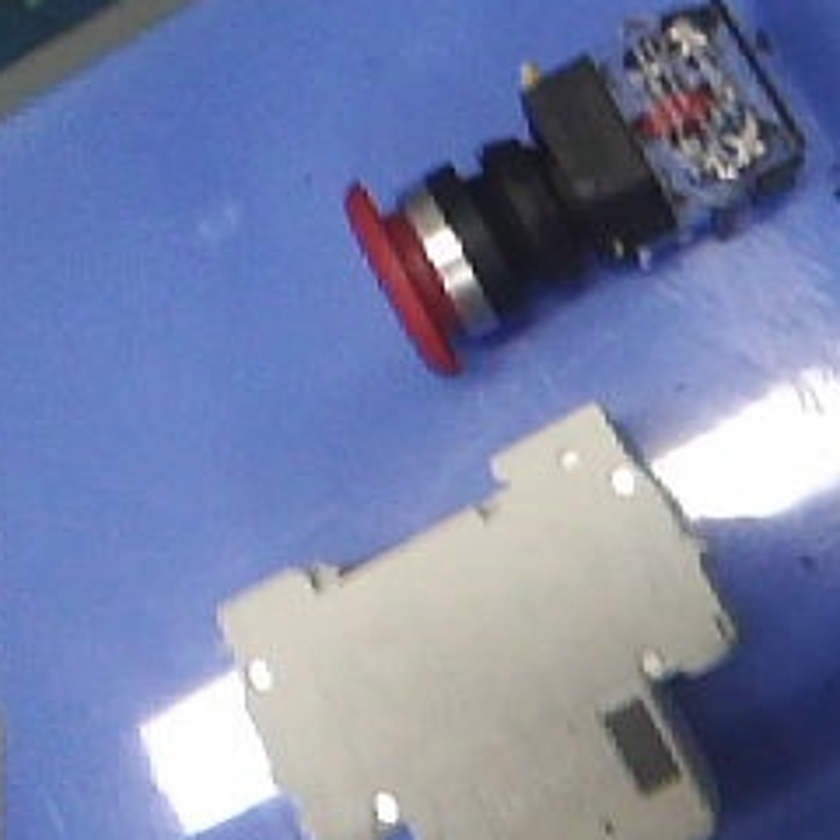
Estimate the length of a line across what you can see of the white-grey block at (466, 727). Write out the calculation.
Physical span: about 7.6 cm
Opposite edges: (297, 821), (715, 592)
Apparent span = sqrt((715 - 297)^2 + (821 - 592)^2) = 477 px
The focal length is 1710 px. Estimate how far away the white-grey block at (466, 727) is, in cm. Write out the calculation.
Distance from the camera = focal length * physical span / apparent span = 1710 * 7.6 / 477 = 27.2 cm
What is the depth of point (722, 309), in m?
0.31
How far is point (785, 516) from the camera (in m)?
0.30
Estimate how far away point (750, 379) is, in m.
0.31
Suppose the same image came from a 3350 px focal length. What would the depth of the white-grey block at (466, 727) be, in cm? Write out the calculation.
Distance from the camera = focal length * physical span / apparent span = 3350 * 7.6 / 477 = 53.4 cm
